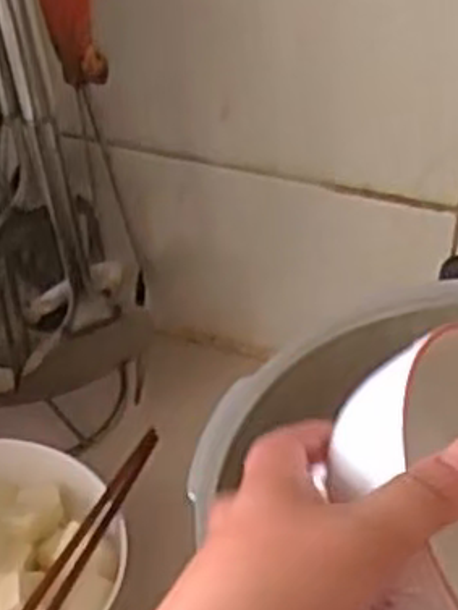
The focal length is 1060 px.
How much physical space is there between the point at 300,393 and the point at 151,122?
28.3 centimetres

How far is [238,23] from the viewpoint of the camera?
0.652 meters

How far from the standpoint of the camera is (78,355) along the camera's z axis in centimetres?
67.0

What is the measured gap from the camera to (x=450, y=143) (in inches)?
25.19

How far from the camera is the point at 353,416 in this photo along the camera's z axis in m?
0.378

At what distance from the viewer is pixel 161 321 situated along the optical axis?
0.810 meters

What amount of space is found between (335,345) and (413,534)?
0.642 feet

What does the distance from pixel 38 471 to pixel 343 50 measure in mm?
312

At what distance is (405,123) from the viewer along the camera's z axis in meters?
0.645

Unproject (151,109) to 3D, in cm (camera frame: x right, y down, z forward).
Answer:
(-5.0, -12.3, 69.7)

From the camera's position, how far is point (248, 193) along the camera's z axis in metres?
0.718

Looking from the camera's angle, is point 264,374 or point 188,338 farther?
point 188,338

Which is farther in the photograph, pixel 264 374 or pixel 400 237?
pixel 400 237

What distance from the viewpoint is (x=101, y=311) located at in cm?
62.8

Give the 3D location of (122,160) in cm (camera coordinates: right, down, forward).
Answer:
(-7.2, -9.5, 73.1)

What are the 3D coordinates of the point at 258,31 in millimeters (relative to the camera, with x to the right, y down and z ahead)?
(16, -157, 651)

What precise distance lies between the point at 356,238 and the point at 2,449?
26.4 cm

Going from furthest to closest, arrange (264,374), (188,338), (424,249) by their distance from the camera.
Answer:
(188,338)
(424,249)
(264,374)

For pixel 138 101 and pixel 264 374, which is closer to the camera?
pixel 264 374

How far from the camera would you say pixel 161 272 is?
2.587 feet

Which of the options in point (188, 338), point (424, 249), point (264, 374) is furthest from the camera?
point (188, 338)

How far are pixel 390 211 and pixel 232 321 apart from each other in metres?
0.167

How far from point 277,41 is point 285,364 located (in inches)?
9.63
